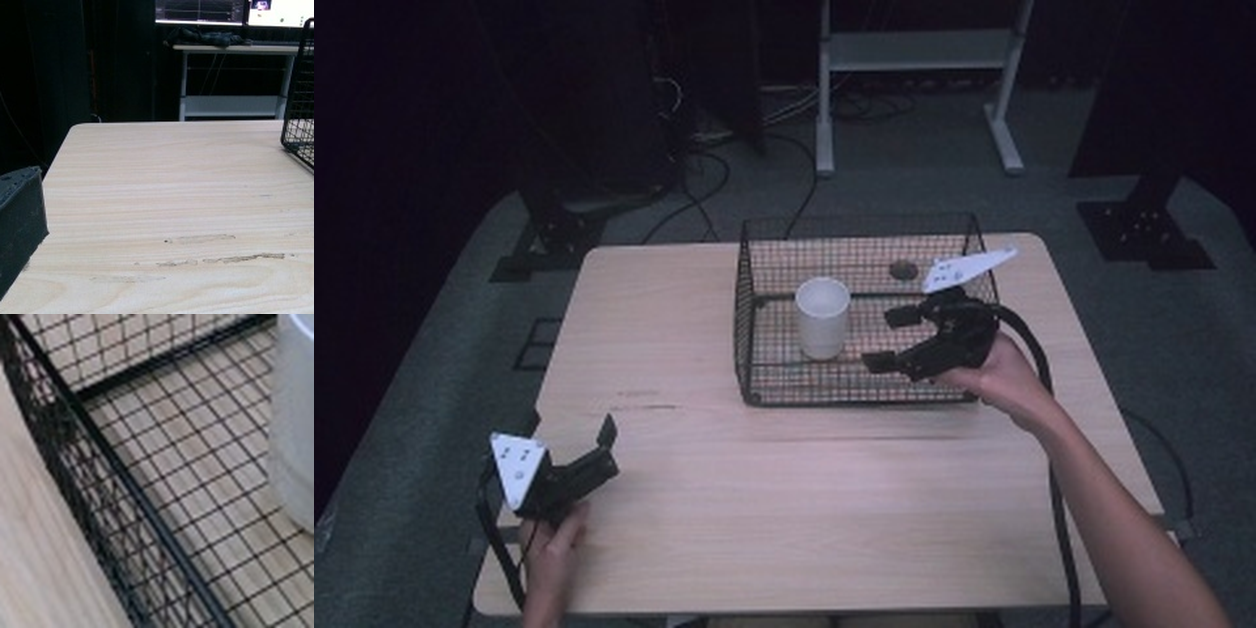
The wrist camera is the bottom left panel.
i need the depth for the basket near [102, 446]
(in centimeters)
About 18.5 cm
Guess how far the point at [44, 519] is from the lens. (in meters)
About 0.293 m
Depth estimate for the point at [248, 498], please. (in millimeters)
About 288 mm
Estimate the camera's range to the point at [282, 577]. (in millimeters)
About 270 mm
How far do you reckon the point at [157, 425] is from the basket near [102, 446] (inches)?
About 5.1 in
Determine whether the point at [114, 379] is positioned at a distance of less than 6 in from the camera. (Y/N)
N
